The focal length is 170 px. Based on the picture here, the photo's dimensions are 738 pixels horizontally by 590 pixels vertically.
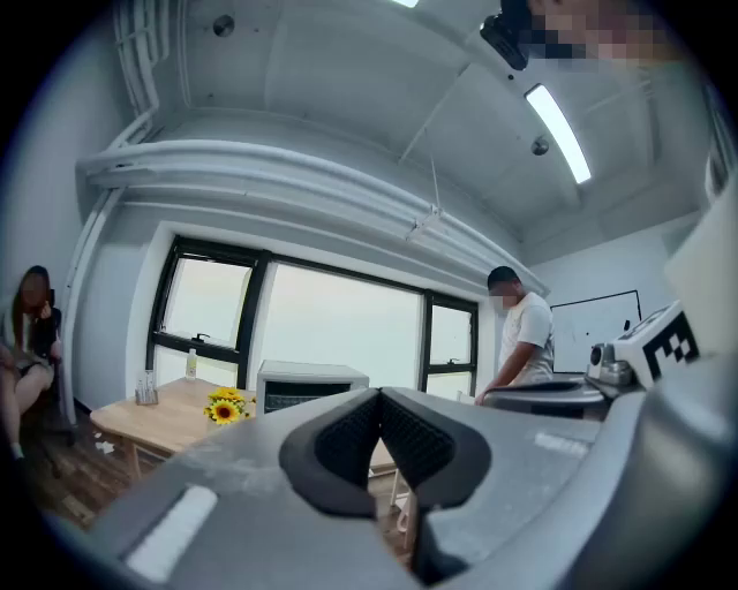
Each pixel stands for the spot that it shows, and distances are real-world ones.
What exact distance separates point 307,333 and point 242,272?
0.77 metres

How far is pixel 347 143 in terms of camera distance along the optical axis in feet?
4.67

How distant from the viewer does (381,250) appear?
4.836 feet

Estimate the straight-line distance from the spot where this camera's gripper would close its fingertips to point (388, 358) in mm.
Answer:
1644

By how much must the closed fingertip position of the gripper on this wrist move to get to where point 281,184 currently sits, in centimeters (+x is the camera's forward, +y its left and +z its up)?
(78.8, 56.1, 75.7)

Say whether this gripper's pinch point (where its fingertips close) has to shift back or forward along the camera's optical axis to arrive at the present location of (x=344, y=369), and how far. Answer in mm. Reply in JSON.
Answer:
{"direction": "forward", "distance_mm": 658}

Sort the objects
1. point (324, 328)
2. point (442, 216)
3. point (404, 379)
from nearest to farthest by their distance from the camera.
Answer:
point (442, 216)
point (324, 328)
point (404, 379)

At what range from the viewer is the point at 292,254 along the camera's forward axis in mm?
1393

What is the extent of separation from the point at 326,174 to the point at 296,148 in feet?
2.91

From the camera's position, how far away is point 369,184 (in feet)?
2.95

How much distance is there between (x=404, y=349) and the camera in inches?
68.55

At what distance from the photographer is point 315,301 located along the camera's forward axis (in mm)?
1502

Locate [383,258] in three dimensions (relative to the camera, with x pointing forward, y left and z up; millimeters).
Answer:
(1469, -107, 339)

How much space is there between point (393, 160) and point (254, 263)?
5.743 feet

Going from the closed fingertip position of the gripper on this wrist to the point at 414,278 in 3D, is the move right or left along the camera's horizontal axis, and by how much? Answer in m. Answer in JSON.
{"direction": "right", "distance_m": 0.411}

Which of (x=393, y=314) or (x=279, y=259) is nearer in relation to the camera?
(x=279, y=259)

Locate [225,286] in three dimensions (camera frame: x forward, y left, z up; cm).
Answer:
(121.5, 123.0, 9.8)

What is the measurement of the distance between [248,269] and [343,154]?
4.498 feet

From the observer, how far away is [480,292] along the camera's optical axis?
6.248 feet

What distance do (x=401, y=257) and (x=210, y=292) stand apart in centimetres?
171.1

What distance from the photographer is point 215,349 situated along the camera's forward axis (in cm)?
107.6

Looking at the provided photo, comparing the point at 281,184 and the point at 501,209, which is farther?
the point at 501,209

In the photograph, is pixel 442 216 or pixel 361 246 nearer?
pixel 442 216

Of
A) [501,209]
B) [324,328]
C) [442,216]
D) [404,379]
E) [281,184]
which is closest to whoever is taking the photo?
[281,184]

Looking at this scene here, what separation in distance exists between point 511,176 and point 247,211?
280.9cm

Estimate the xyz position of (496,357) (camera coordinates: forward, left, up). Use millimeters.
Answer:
(1792, -1530, -733)

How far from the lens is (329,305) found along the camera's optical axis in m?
1.54
